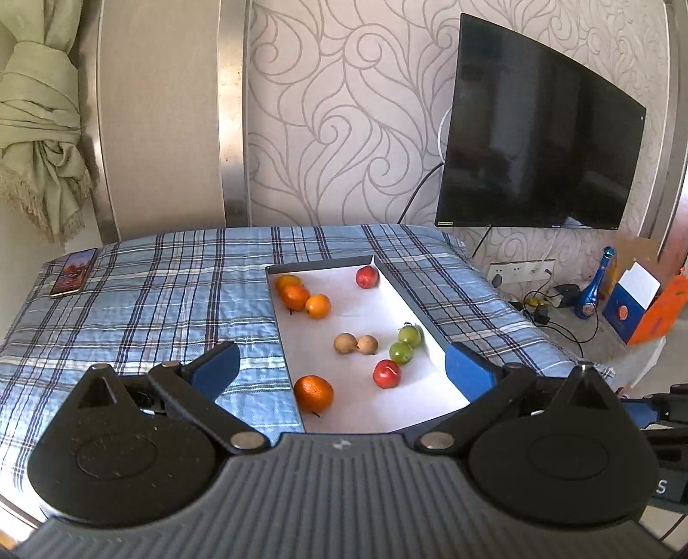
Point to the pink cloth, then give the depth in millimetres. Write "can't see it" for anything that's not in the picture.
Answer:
can't see it
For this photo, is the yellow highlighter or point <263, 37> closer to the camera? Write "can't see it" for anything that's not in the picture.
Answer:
can't see it
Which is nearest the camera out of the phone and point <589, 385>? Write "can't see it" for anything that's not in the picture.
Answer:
Point <589, 385>
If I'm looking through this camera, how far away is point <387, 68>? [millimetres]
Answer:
Approximately 630 mm
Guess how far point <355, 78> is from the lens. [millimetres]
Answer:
Approximately 633 mm
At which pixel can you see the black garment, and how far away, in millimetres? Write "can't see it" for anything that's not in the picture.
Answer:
can't see it
